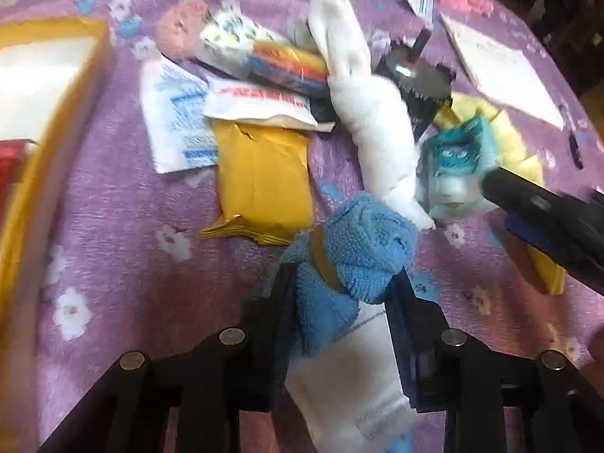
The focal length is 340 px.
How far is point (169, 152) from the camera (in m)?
0.160
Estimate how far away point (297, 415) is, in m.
0.129
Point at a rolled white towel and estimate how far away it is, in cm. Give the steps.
Position in the image: (373, 96)
Edges: (334, 109), (396, 85)
Apparent size = sqrt((396 - 334)^2 + (109 - 85)^2) = 66 px
Physical size ≈ 4.3 cm
Distance = focal length * physical size / apparent size = 340 * 4.3 / 66 = 22.2 cm
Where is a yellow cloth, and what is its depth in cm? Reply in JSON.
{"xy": [505, 135], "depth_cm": 24.2}
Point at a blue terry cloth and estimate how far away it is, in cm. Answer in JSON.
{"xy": [357, 250], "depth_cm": 10.8}
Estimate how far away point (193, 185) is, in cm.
18.7
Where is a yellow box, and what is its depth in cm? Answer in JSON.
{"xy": [93, 91], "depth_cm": 18.4}
